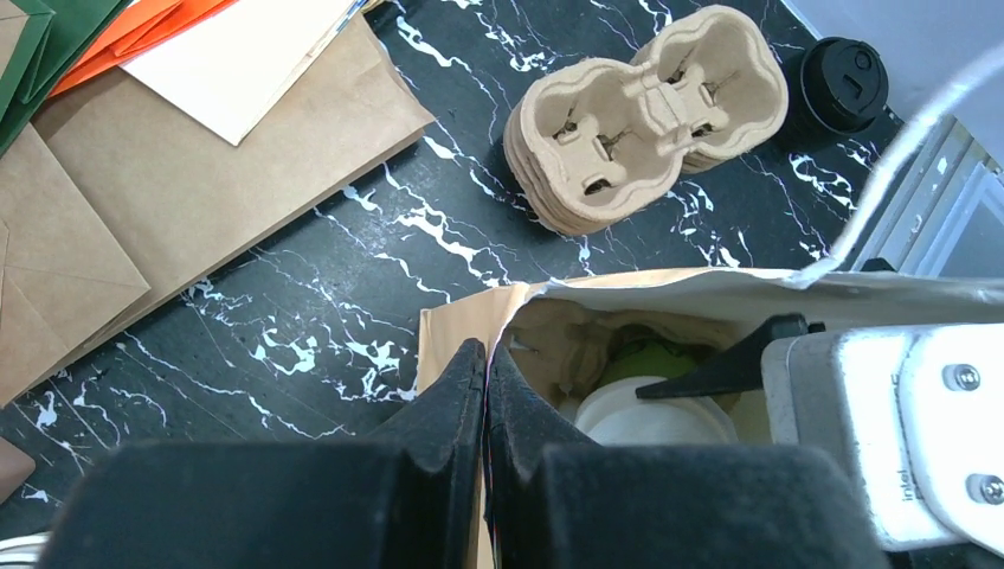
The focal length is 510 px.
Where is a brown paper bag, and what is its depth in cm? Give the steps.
Location: (190, 196)
Opposite edges: (149, 90), (249, 246)
Size in the image = √((249 − 149)² + (246 − 90)²) = 185 px
Physical size ≈ 11.1 cm
Distance = focal length × physical size / size in the image = 510 × 11.1 / 185 = 30.6 cm
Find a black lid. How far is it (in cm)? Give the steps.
Location: (845, 77)
Opposite edges: (825, 40), (866, 123)
Size in the image = √((866 − 825)² + (123 − 40)²) = 93 px
Physical size ≈ 8.0 cm
Distance = focal length × physical size / size in the image = 510 × 8.0 / 93 = 43.9 cm
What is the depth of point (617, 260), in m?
0.42
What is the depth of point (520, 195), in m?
0.40
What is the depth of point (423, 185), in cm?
38.3
